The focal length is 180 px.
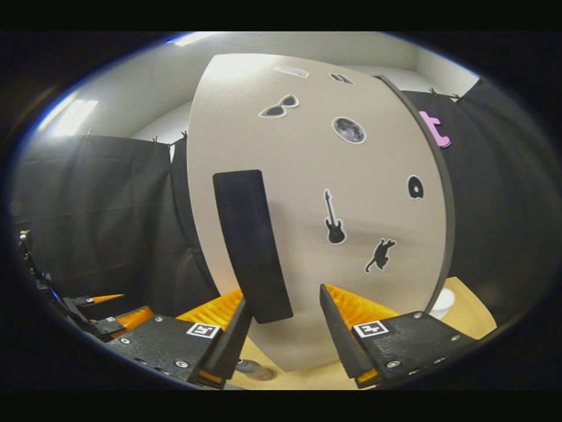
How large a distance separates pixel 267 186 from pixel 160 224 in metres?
0.530

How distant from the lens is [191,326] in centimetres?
6.3

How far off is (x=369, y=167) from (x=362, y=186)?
0.024 meters

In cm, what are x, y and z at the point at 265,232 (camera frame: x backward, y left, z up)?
(-11.5, 1.0, -1.6)

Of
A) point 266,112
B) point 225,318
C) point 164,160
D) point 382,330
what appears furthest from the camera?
point 164,160

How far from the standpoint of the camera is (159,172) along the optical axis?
1.690ft

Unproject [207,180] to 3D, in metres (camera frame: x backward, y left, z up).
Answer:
(-0.140, 0.062, 0.030)

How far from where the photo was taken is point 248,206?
0.367 ft

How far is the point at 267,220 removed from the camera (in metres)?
0.115

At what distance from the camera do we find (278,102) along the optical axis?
14.1 cm

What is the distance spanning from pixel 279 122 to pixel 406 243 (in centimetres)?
19.2

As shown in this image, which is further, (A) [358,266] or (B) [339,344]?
(A) [358,266]

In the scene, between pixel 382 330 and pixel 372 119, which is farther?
pixel 372 119

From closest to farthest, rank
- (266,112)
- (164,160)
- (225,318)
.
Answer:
(225,318), (266,112), (164,160)

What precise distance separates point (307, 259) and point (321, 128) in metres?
0.137

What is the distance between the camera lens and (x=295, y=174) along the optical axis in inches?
5.68

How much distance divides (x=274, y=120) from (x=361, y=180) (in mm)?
101

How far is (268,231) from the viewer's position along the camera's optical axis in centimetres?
11.5

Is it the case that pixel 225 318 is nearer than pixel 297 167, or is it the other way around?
pixel 225 318

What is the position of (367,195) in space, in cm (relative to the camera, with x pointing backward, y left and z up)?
(-14.9, -8.0, 1.8)

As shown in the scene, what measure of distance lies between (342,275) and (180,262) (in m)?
0.576

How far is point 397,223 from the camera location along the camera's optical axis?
0.152 meters

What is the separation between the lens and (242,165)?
0.141 meters
